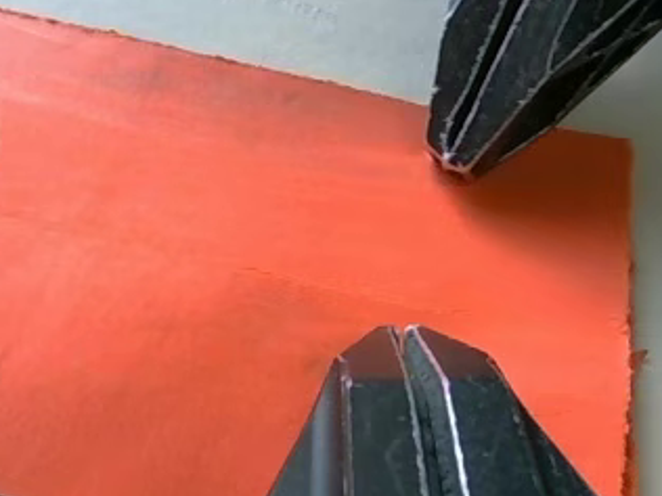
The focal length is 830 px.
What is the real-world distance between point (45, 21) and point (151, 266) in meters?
0.05

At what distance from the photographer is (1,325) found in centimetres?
9.8

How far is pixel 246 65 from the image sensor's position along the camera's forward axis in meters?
0.12

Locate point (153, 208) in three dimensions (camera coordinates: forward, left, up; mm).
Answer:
(110, 23, 5)

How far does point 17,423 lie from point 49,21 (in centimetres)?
6.3

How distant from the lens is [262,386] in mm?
94

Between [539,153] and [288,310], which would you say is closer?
[288,310]

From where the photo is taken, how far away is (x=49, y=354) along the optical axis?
96mm

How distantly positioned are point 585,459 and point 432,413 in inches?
1.38

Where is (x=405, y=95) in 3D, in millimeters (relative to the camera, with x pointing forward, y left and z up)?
(125, -11, 23)

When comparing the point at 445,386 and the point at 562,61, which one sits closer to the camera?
the point at 445,386

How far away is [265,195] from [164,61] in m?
0.03

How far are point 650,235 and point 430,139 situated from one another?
3.4 cm

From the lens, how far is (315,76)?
0.13 metres

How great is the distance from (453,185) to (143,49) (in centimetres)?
5.0

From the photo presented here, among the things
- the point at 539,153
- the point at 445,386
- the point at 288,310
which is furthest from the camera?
the point at 539,153

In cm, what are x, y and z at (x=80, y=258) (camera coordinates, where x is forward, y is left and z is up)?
(10.4, 3.1, -0.1)

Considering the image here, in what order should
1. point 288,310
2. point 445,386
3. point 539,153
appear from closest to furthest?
point 445,386
point 288,310
point 539,153

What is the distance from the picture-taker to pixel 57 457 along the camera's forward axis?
9.1 centimetres

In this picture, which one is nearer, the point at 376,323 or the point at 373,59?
the point at 376,323

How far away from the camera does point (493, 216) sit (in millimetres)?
116

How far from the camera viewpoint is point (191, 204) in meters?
0.11

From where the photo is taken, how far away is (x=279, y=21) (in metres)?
0.13
